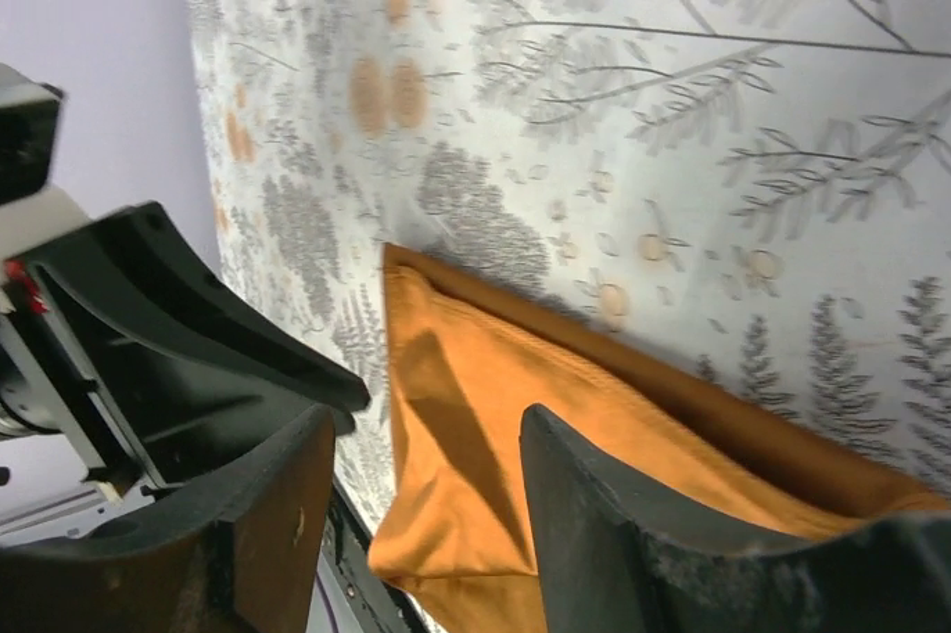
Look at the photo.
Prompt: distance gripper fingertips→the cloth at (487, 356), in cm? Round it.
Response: 11

